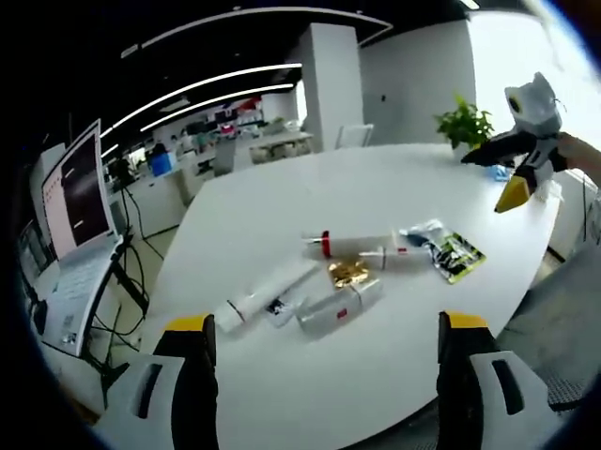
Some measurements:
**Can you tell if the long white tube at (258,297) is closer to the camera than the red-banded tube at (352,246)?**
yes

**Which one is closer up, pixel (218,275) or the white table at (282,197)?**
Closer: pixel (218,275)

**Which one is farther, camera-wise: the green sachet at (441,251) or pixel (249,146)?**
I think pixel (249,146).

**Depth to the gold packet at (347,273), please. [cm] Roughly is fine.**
31 cm, roughly.

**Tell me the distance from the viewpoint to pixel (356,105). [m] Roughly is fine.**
Approximately 2.42 m.

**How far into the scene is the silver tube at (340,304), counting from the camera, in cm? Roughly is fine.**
That's 24 cm.

